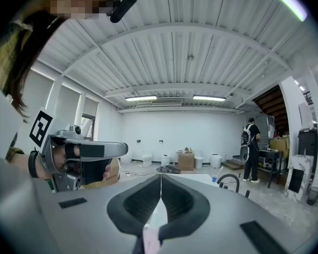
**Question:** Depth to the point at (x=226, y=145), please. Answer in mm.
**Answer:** 3231 millimeters

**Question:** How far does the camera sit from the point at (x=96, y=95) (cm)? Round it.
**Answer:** 278 centimeters

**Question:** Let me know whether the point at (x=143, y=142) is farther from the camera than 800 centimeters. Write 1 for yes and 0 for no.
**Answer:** 0

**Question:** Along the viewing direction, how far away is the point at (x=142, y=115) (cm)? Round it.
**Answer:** 416 centimeters

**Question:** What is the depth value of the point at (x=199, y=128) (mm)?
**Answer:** 3585 millimeters

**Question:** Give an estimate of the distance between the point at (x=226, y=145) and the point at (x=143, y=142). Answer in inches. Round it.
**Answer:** 157 inches

